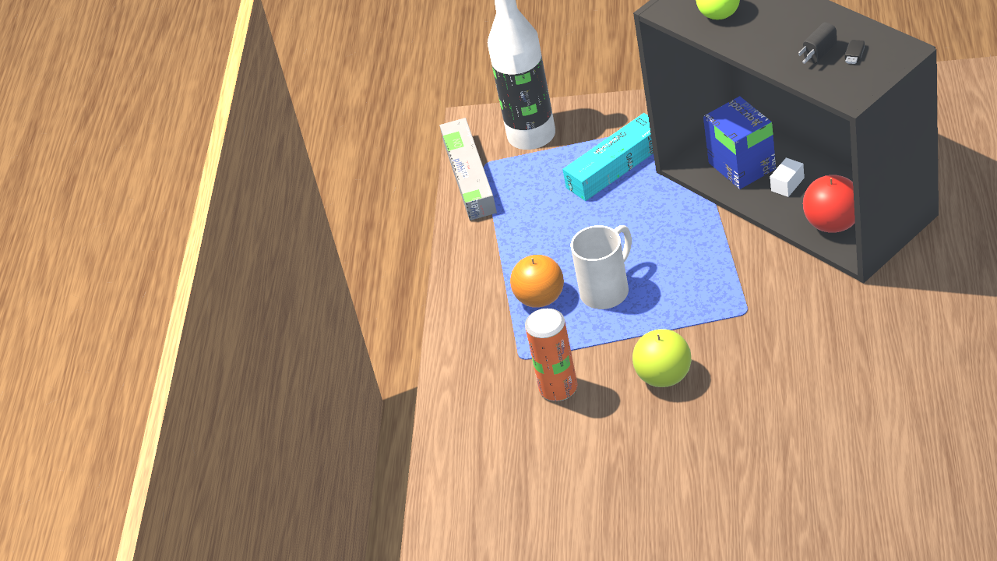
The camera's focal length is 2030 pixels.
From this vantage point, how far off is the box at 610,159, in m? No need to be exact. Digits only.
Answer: 3.0
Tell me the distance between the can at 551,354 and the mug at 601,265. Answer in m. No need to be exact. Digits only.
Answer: 0.2
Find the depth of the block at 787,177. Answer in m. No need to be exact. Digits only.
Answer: 2.9
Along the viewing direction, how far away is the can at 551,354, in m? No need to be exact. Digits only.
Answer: 2.7
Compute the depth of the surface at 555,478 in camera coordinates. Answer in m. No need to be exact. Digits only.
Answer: 2.6
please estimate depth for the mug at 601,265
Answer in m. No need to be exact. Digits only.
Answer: 2.8
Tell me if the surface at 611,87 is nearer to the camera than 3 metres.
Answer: no
